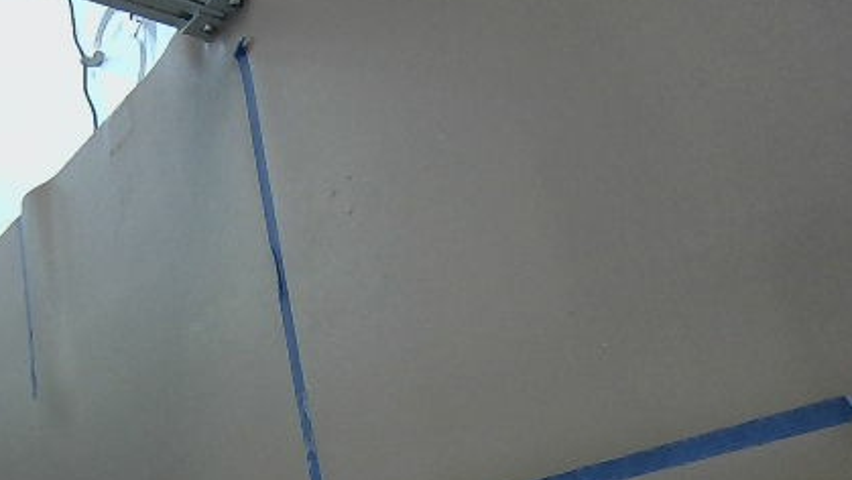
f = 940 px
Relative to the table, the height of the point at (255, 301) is 0 millimeters.
